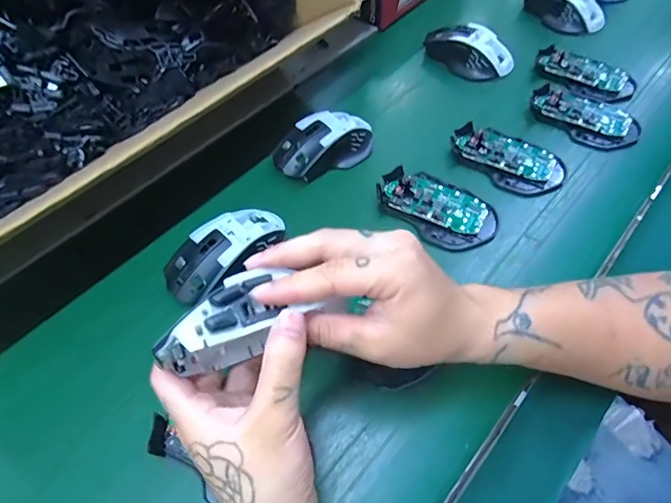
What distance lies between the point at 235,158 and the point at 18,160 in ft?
1.059

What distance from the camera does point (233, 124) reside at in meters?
0.541

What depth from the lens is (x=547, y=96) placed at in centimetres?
49.0

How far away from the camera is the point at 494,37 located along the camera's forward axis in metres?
0.533

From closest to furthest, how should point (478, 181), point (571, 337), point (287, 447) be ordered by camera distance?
point (287, 447), point (571, 337), point (478, 181)

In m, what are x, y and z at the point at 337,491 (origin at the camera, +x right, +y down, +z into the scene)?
(0.001, 0.165, 0.295)

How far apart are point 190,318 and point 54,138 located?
0.249 meters

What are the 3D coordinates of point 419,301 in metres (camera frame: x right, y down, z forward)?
(0.047, 0.028, 0.238)

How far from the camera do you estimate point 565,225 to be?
0.412 m

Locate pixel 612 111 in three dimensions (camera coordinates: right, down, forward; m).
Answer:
(0.308, -0.156, 0.476)

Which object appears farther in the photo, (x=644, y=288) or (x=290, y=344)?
(x=644, y=288)

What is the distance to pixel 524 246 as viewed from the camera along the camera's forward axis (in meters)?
0.397

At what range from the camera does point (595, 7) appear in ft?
1.914

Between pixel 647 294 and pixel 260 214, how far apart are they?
1.036 feet

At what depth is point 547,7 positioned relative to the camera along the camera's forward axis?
0.594 meters

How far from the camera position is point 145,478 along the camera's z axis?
339 millimetres

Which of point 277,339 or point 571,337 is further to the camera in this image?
point 571,337

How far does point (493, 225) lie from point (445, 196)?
0.053 m

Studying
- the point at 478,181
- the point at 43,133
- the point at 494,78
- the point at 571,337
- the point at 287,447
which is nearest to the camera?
the point at 287,447

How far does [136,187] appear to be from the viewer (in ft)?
1.567

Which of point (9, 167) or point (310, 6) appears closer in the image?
point (9, 167)

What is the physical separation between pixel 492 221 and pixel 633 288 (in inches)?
5.41

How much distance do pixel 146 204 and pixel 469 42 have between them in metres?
0.482
